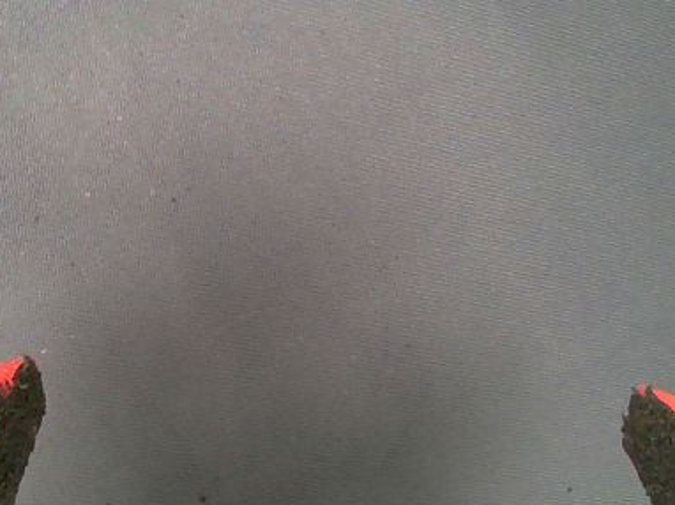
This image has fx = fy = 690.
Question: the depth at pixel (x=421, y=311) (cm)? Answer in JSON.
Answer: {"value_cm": 19.8}

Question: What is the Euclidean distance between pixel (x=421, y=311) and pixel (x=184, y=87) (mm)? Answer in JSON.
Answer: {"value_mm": 90}

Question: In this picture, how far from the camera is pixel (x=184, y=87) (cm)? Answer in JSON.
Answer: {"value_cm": 17.3}

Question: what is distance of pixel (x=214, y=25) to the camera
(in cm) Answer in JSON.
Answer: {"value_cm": 17.4}

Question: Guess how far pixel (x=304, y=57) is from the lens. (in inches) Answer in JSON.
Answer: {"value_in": 7.1}

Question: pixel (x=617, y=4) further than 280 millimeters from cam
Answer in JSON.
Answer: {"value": false}

